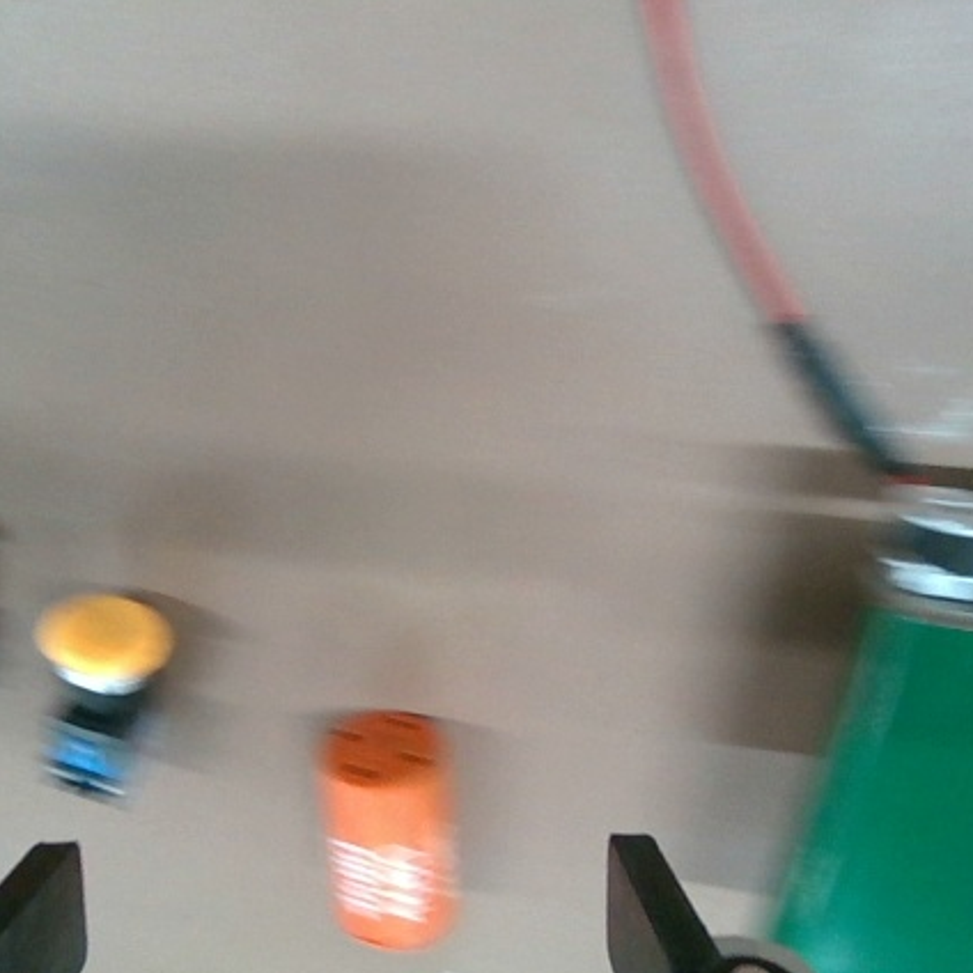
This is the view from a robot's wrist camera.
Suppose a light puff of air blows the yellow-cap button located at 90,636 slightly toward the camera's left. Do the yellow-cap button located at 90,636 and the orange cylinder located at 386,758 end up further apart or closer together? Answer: Further apart
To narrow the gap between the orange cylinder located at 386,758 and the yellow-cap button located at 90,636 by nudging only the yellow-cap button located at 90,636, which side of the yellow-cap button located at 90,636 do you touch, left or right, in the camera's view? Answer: Left
